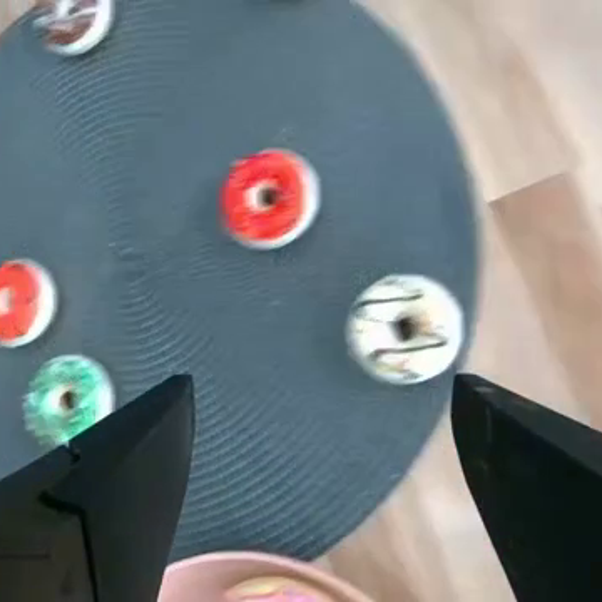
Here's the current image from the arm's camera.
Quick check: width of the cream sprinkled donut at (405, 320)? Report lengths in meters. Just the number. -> 0.050
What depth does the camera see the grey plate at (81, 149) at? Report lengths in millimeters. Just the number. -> 329
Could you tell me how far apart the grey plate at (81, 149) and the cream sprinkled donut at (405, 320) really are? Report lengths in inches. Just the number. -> 8.7
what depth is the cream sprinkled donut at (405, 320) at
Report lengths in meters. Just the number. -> 0.244
